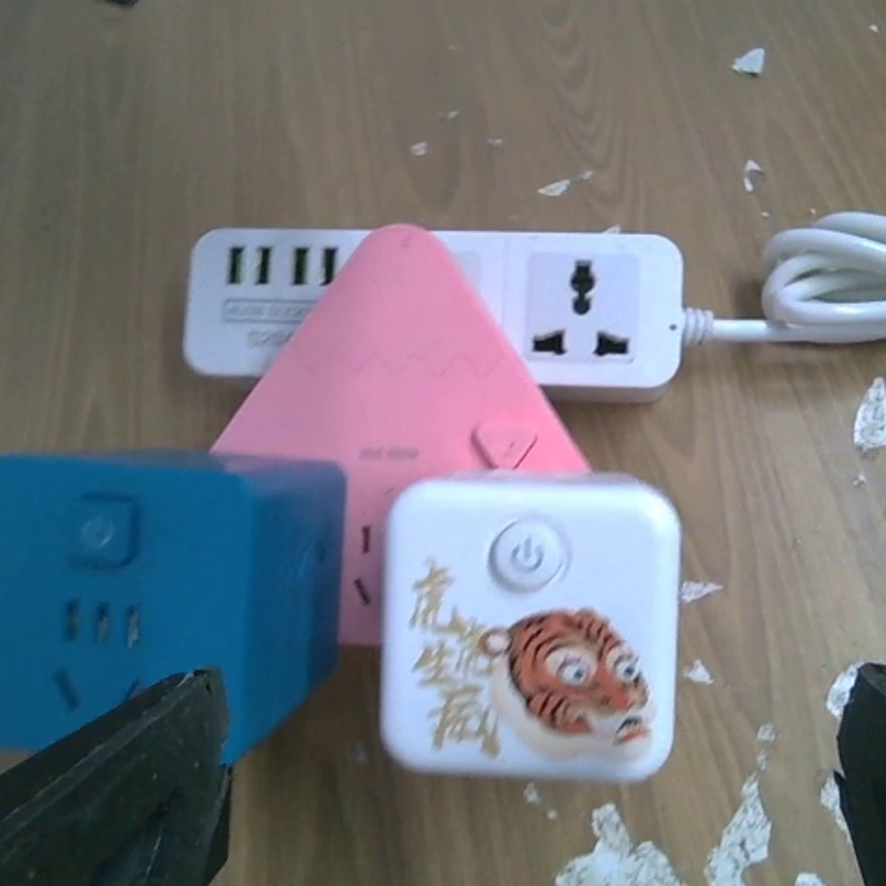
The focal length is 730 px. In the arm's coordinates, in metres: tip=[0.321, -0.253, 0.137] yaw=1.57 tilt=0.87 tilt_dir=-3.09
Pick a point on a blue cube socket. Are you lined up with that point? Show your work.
Blue cube socket: pixel (123, 572)
Spot straight below the gripper: (545, 735)
Error right in the picture ≈ -0.081 m
Error up in the picture ≈ 0.029 m
Picture right, in the arm's axes = (cos(yaw), sin(yaw)) = (cos(1.57), sin(1.57)) = (0.001, 1.000)
Picture up, in the arm's axes = (-sin(yaw), cos(yaw)) = (-1.000, 0.001)
Move = error right · picture right + error up · picture up = -0.081 · (0.001, 1.000) + 0.029 · (-1.000, 0.001) = (-0.029, -0.081) m
New position = tip + move = (0.321, -0.253) + (-0.029, -0.081) = (0.292, -0.334) m
Distance to move = √((-0.029)² + (-0.081)²) = 0.086 m
Lined up (within 0.02 m)? 0.086 ≥ 0.02, so no
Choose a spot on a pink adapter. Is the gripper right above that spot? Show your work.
Pink adapter: pixel (401, 382)
Spot straight below the gripper: (545, 735)
Error right in the picture ≈ -0.038 m
Error up in the picture ≈ 0.091 m
Picture right, in the arm's axes = (cos(yaw), sin(yaw)) = (cos(1.57), sin(1.57)) = (0.001, 1.000)
Picture up, in the arm's axes = (-sin(yaw), cos(yaw)) = (-1.000, 0.001)
Move = error right · picture right + error up · picture up = -0.038 · (0.001, 1.000) + 0.091 · (-1.000, 0.001) = (-0.091, -0.038) m
New position = tip + move = (0.321, -0.253) + (-0.091, -0.038) = (0.230, -0.291) m
Distance to move = √((-0.091)² + (-0.038)²) = 0.099 m
Lined up (within 0.02 m)? 0.099 ≥ 0.02, so no
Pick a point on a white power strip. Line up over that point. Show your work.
White power strip: pixel (587, 306)
Spot straight below the gripper: (545, 735)
Error right in the picture ≈ 0.013 m
Error up in the picture ≈ 0.127 m
Picture right, in the arm's axes = (cos(yaw), sin(yaw)) = (cos(1.57), sin(1.57)) = (0.001, 1.000)
Picture up, in the arm's axes = (-sin(yaw), cos(yaw)) = (-1.000, 0.001)
Move = error right · picture right + error up · picture up = 0.013 · (0.001, 1.000) + 0.127 · (-1.000, 0.001) = (-0.127, 0.013) m
New position = tip + move = (0.321, -0.253) + (-0.127, 0.013) = (0.194, -0.240) m
Distance to move = √((-0.127)² + 0.013²) = 0.128 m
Lined up before moving (within 0.02 m)? 0.128 ≥ 0.02, so no
